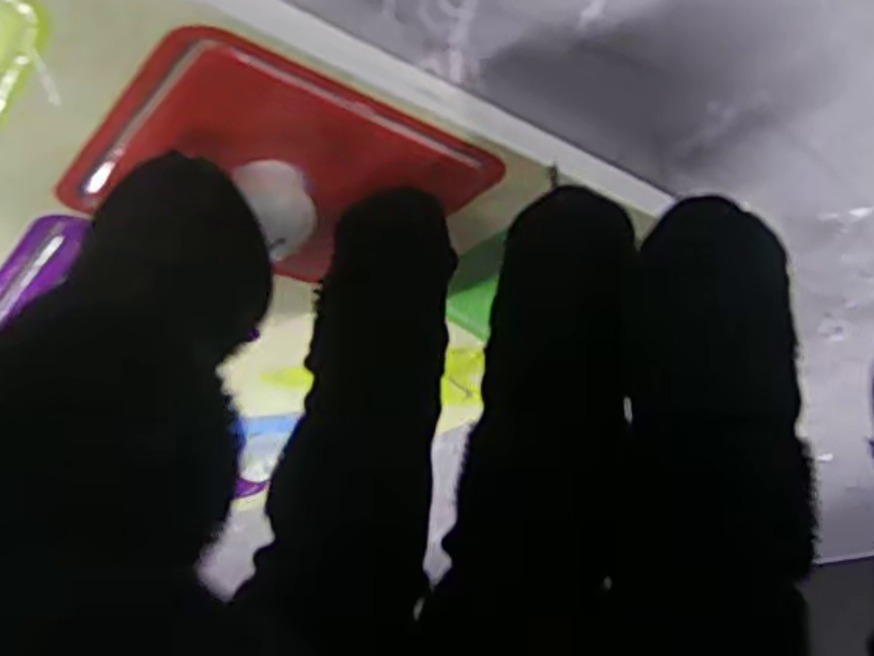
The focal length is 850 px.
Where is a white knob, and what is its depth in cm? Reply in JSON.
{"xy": [267, 180], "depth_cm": 11.8}
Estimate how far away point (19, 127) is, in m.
0.113
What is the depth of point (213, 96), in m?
0.107
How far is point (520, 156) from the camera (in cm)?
12.0
